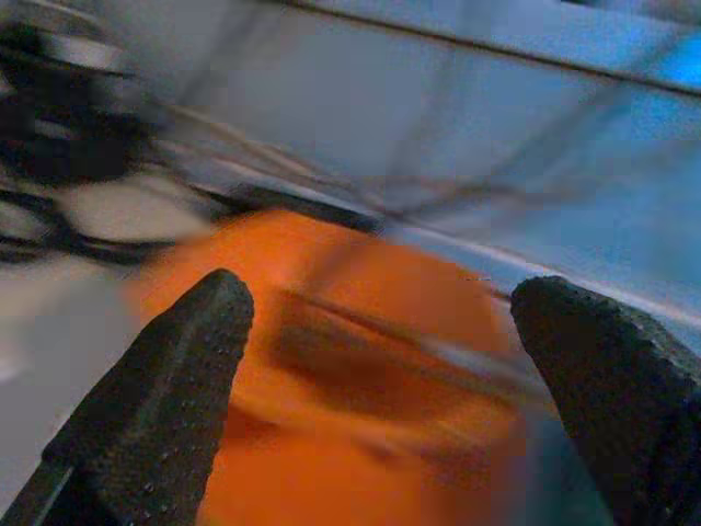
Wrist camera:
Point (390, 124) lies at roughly 39.1 centimeters from the camera.
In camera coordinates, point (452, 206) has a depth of 40.8 centimeters.
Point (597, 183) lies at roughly 34.8 centimeters from the camera.
